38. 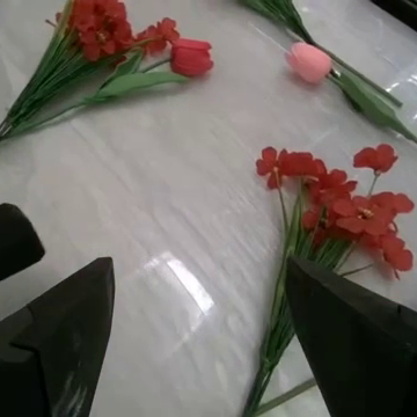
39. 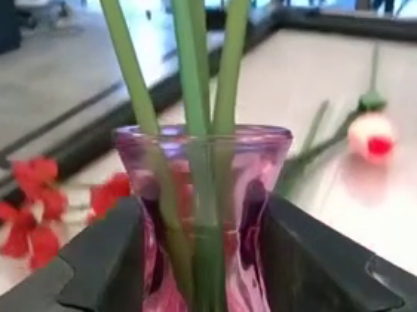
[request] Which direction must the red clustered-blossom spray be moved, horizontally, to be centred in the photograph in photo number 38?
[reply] left
